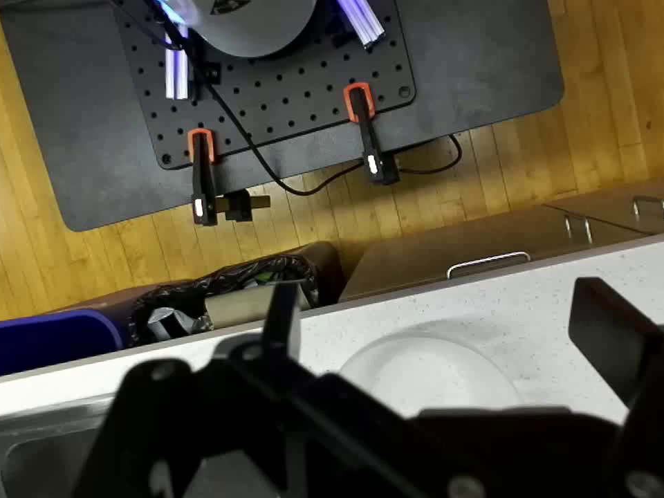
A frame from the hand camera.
**Question:** Give the depth of the plastic bowl at (x=434, y=374) relative to the camera. Answer in m.
**Answer:** 0.553

**Question:** In this image, is pixel (x=606, y=34) over 0.6 metres away from the camera?
**Answer:** yes

**Question:** Report the depth value at pixel (x=281, y=244). Answer in m.
**Answer:** 1.478

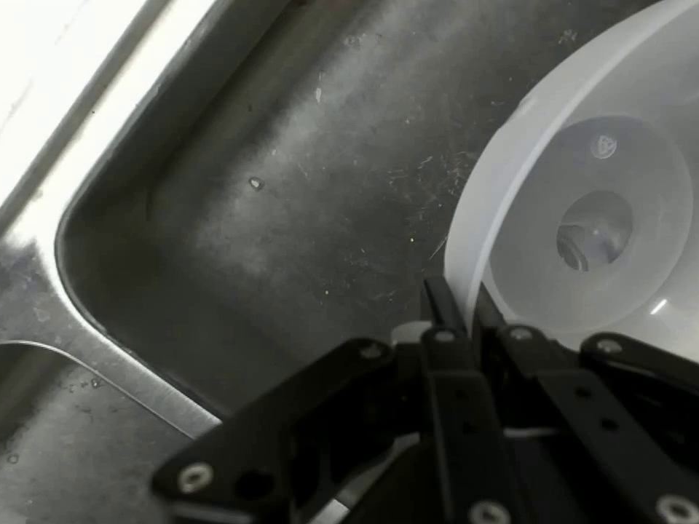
**Question:** Give the depth of pixel (x=627, y=173) relative to the camera. Answer in m.
**Answer:** 0.209

**Question:** In this image, is pixel (x=170, y=70) over 0.4 metres away from the camera?
**Answer:** no

**Question:** Report the depth value at pixel (x=467, y=283). Answer in m.
**Answer:** 0.148

